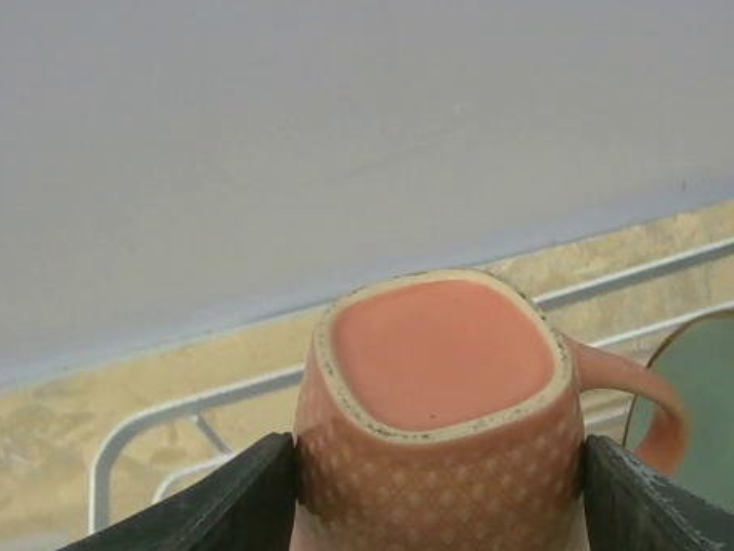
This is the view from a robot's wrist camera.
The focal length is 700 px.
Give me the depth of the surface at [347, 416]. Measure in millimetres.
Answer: Somewhere near 121mm.
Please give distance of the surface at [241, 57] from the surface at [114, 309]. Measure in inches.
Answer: Roughly 7.1in in a straight line.
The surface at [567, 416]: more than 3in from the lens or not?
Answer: yes
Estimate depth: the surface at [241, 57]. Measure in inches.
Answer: That's 11.7in.
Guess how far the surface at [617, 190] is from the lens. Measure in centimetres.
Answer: The camera is 39.7cm from the surface at [617, 190].
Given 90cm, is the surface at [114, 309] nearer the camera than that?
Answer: yes
